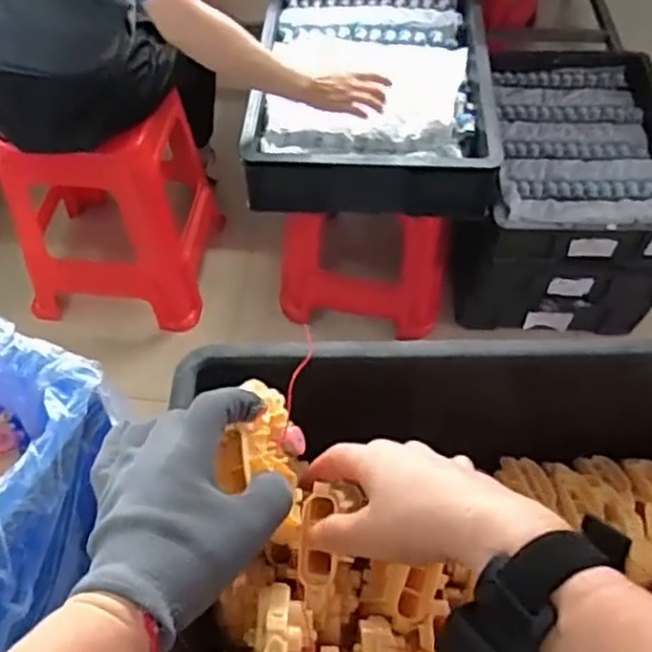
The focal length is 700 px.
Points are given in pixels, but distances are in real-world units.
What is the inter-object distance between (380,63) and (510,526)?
106.5 cm

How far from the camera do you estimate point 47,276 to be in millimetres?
1490

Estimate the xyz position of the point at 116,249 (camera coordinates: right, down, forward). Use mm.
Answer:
(-542, -196, 1781)

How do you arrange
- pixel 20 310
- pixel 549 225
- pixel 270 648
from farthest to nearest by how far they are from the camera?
1. pixel 20 310
2. pixel 549 225
3. pixel 270 648

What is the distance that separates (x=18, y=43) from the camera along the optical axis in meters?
1.121

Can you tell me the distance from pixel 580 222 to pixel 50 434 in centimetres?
117.1

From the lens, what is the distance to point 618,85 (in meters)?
1.676

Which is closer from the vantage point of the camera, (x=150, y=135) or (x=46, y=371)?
(x=46, y=371)

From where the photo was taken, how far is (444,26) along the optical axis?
134.4cm

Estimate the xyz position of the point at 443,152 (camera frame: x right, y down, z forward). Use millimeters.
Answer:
(189, -280, 1137)

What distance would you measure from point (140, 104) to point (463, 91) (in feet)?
1.909

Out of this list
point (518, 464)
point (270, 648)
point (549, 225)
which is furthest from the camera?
point (549, 225)

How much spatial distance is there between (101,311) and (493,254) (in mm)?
837

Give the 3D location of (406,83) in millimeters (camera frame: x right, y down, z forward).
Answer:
(133, -402, 1167)

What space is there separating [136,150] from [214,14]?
384 millimetres

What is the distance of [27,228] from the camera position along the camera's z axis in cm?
141.7

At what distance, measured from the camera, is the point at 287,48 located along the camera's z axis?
4.174ft

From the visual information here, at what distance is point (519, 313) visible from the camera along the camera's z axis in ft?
4.871

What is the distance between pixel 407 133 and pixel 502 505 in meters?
0.913

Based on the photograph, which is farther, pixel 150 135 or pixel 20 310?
pixel 20 310

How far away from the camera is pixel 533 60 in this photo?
1694mm

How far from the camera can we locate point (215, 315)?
5.135 feet

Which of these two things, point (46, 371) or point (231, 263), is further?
point (231, 263)
